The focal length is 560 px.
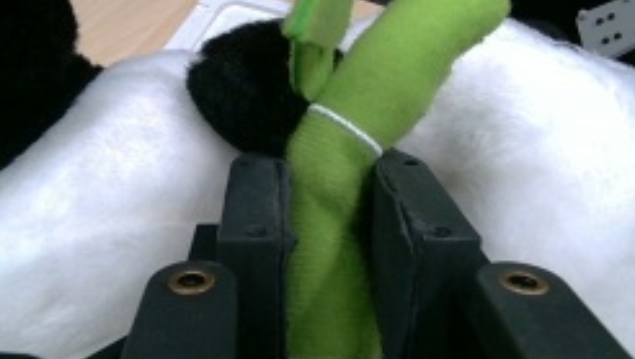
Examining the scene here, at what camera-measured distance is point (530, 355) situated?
5.8 centimetres

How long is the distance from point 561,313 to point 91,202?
0.07m

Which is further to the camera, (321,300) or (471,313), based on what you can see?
(321,300)

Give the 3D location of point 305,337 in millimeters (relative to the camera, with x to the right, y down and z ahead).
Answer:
(-2, 26, 92)

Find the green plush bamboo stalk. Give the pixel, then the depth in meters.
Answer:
(336, 246), 0.093 meters

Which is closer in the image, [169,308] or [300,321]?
[169,308]

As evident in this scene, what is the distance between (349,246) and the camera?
0.09 m

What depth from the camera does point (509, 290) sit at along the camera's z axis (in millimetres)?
69

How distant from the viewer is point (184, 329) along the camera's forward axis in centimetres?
6.0

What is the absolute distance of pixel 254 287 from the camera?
0.07 meters

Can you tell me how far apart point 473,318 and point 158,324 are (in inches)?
1.47

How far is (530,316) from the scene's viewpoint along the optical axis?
0.06 meters

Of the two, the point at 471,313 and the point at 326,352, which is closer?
the point at 471,313

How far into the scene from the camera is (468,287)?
2.89 inches

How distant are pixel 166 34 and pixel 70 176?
459 millimetres

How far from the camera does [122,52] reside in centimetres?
49.1

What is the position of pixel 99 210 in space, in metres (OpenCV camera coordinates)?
(-0.035, 0.005, 0.087)
